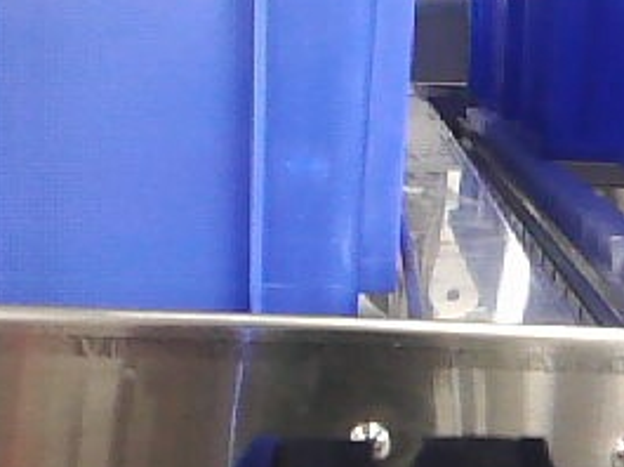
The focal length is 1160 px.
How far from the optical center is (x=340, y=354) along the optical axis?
27.3 centimetres

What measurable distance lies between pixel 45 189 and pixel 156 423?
60mm

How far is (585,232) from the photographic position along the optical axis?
0.516 m

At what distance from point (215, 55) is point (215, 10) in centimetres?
1.0

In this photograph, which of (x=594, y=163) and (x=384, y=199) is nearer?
(x=384, y=199)

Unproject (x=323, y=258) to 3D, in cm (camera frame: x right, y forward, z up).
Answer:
(0.3, 27.6, -0.6)

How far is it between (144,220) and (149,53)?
3.9cm

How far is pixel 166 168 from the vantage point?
0.880ft

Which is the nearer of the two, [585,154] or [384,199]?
[384,199]

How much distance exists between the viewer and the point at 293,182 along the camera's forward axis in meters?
0.269

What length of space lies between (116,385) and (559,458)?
10.5 cm

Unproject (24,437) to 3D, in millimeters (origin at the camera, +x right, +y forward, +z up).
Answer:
(-65, 271, -46)

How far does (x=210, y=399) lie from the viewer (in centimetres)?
27.1

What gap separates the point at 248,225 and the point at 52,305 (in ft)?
0.161

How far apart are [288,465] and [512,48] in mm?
836

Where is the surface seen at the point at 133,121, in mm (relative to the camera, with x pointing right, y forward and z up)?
(-41, 266, 26)

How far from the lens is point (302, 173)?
269mm

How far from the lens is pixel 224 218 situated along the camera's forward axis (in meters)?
0.271

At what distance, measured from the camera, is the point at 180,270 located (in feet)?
0.898

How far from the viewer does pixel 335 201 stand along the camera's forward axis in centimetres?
27.2
